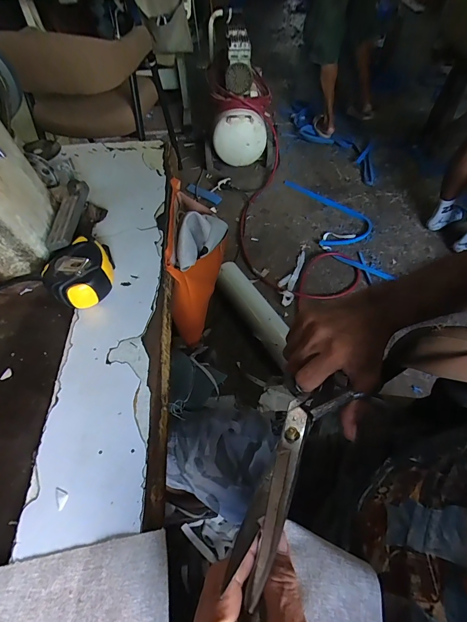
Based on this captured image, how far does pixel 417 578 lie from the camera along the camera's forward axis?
0.856ft

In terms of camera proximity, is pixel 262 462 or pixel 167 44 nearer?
pixel 262 462

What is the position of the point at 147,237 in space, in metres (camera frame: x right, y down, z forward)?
(-0.117, -0.100, 0.447)

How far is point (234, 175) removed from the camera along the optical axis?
176.2cm

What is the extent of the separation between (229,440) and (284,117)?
2.164 meters

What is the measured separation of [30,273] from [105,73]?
3.749 ft

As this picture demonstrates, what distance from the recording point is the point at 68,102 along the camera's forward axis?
4.194 feet

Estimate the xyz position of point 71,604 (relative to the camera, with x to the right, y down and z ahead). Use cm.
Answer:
(-11.3, 20.4, 22.9)

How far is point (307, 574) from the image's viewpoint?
219 mm

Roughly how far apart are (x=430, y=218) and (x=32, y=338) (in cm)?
168.7

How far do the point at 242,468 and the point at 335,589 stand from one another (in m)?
0.255

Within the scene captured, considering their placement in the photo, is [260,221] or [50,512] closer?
[50,512]

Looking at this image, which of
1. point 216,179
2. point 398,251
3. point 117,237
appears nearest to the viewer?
point 117,237

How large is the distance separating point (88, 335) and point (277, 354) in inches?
31.50

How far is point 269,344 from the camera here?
1119 mm

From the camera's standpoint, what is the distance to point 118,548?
0.803 ft

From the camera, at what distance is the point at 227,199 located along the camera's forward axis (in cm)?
170.1

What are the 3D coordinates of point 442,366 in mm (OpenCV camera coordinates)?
(309, 82, 486)

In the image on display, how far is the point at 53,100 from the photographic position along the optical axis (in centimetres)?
128.1

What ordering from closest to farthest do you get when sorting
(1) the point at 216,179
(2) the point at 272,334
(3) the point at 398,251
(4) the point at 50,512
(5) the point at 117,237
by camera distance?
1. (4) the point at 50,512
2. (5) the point at 117,237
3. (2) the point at 272,334
4. (3) the point at 398,251
5. (1) the point at 216,179

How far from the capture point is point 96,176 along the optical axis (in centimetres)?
52.8

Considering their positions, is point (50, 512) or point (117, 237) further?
point (117, 237)

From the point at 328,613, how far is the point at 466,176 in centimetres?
163.6
